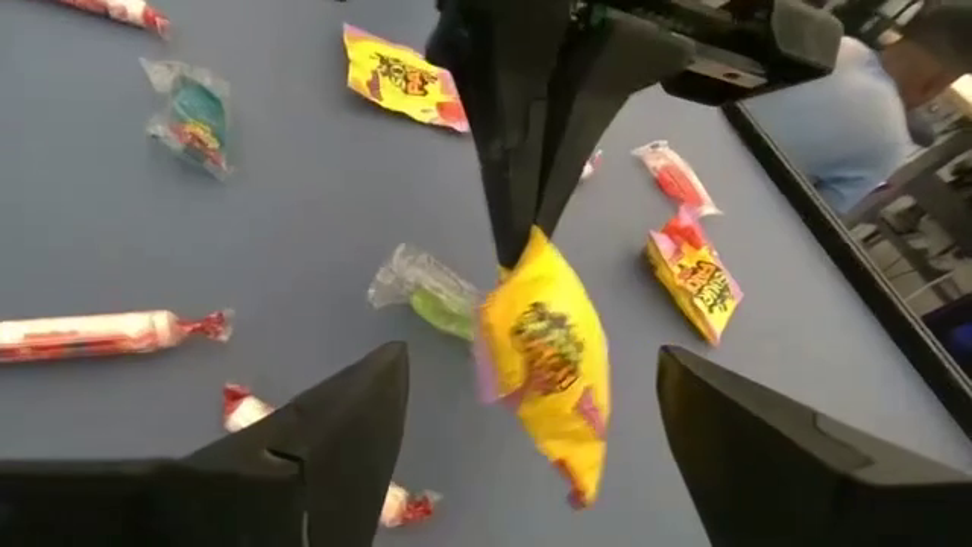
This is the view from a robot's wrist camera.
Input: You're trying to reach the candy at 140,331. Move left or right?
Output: Left.
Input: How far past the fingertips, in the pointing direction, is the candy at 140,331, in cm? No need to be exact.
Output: 4 cm.
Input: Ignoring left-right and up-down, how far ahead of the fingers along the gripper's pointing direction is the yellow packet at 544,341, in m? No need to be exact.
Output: 0.01 m.
